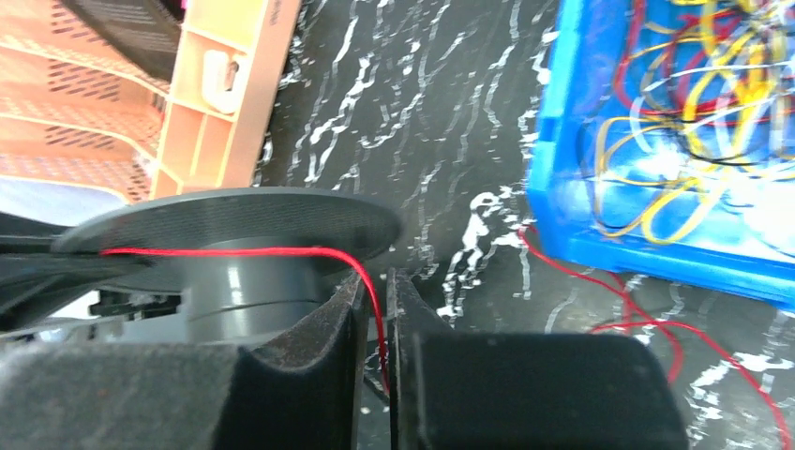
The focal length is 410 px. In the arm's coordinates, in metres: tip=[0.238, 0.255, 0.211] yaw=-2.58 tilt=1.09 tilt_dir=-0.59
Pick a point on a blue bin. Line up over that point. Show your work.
Blue bin: pixel (732, 258)
Where the gripper would land: (543, 265)
Error right in the picture ≈ 0.111 m
Error up in the picture ≈ 0.006 m
Picture right, in the arm's axes = (cos(yaw), sin(yaw)) = (cos(-2.58), sin(-2.58)) = (-0.846, -0.533)
Picture up, in the arm's axes = (-sin(yaw), cos(yaw)) = (0.533, -0.846)
Move = error right × picture right + error up × picture up = 0.111 × (-0.846, -0.533) + 0.006 × (0.533, -0.846) = (-0.091, -0.064) m
Goal = tip + move = (0.238, 0.255) + (-0.091, -0.064) = (0.147, 0.191) m
Length of the move = √((-0.091)² + (-0.064)²) = 0.111 m
Lined up before moving (within 0.02 m)? 0.111 ≥ 0.02, so no
